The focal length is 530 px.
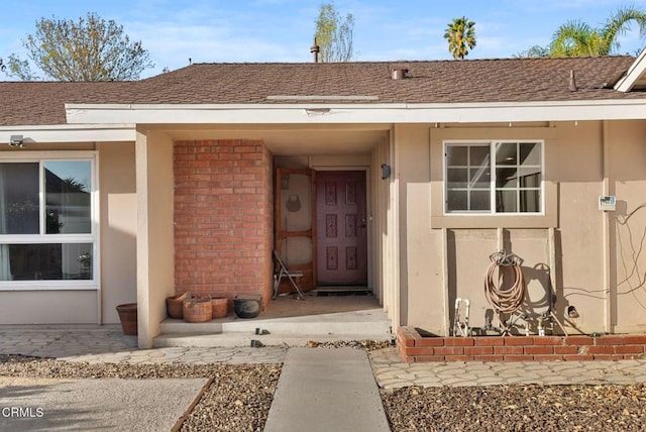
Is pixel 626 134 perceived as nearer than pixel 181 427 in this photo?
No

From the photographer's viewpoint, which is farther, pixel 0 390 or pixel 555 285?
pixel 555 285

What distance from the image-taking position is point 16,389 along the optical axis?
4.84m

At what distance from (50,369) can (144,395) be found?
150cm

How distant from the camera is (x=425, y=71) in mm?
8352

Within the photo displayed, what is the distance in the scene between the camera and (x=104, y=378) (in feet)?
17.0

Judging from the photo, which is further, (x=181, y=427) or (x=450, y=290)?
(x=450, y=290)

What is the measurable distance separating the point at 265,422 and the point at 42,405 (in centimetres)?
190

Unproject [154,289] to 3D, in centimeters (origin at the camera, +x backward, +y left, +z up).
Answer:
(-651, 204, -89)

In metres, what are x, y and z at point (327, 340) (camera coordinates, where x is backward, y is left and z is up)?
(-6.51, -0.06, -1.52)

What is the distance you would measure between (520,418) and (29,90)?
30.1 feet

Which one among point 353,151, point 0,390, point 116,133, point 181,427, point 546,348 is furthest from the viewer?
point 353,151

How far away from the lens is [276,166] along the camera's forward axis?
30.5ft

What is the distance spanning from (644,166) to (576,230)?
3.64 ft

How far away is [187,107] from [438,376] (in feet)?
12.9

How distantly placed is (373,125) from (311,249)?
3.45 meters

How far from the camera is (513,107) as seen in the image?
234 inches

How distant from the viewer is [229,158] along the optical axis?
7430mm

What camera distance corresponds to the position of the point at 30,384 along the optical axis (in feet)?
16.4

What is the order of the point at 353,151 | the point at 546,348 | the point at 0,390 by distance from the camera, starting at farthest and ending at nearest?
the point at 353,151, the point at 546,348, the point at 0,390

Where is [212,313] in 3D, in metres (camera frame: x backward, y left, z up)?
(-6.95, 1.44, -1.27)

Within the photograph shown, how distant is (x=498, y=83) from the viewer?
278 inches

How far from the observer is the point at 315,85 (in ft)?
23.9
